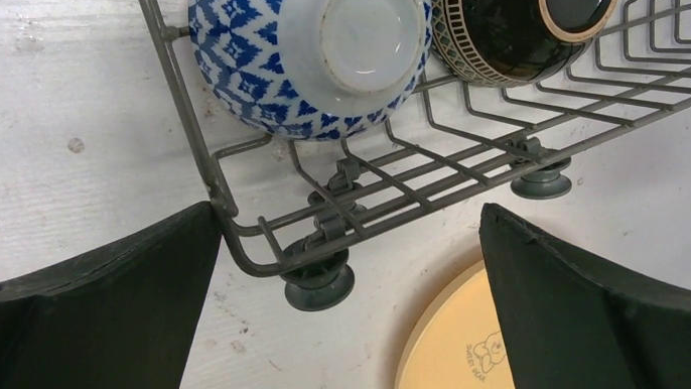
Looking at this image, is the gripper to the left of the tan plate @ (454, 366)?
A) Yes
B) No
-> A
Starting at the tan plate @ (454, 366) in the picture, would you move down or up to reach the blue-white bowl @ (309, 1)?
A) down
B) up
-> B
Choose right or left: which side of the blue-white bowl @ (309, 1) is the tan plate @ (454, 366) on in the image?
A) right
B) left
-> A
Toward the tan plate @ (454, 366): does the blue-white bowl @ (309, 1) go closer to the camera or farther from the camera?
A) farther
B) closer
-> A
